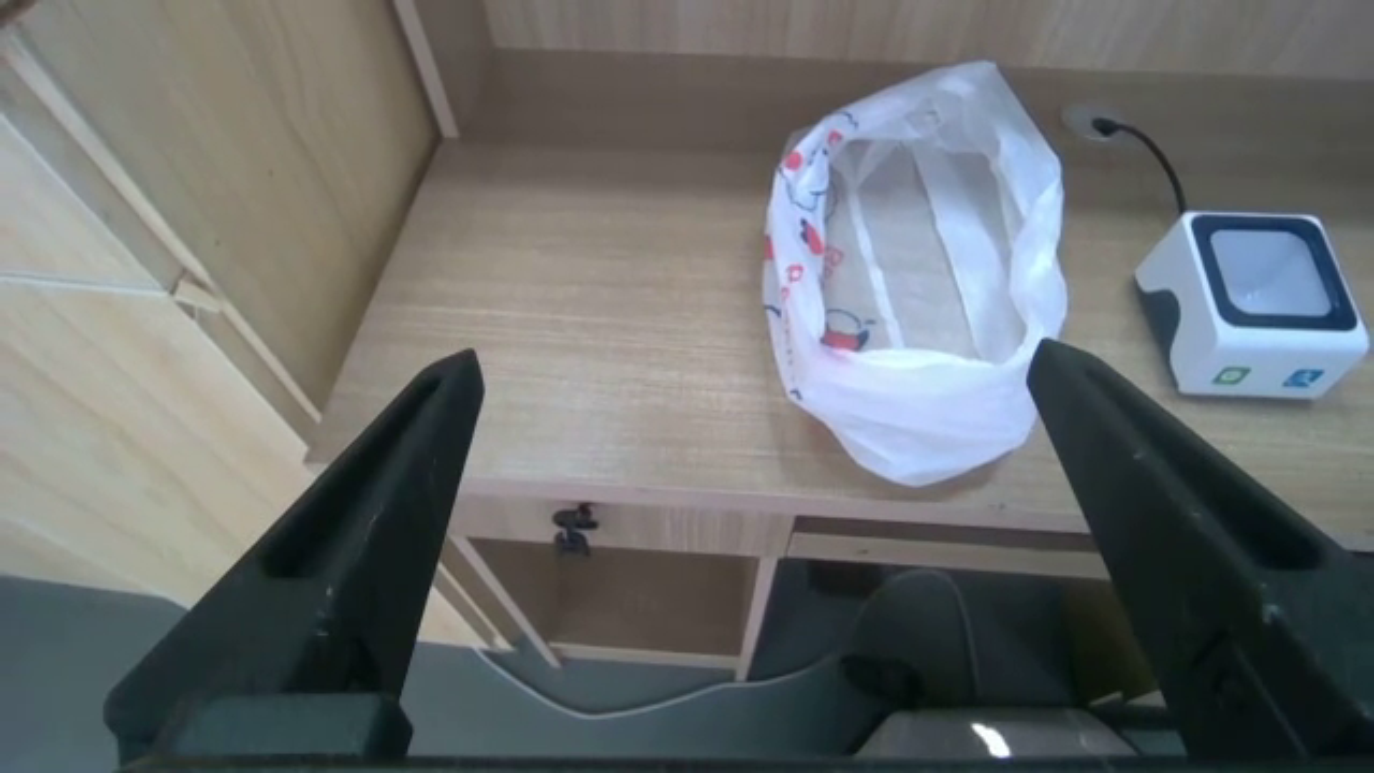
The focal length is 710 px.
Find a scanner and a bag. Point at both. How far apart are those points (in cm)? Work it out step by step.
Scanner: pixel (1250, 301), depth ~ 44.8 cm
Bag: pixel (924, 256), depth ~ 54.3 cm
Difference in the image plane ~ 18.5 cm
Depth difference = 54.3 - 44.8 = 9.5 cm
Total distance = sqrt(difference in the image plane**2 + depth difference**2) = sqrt(18.5**2 + 9.5**2) = 20.8 cm
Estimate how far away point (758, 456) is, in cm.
45.0
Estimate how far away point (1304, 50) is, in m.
0.663
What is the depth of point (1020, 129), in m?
0.532
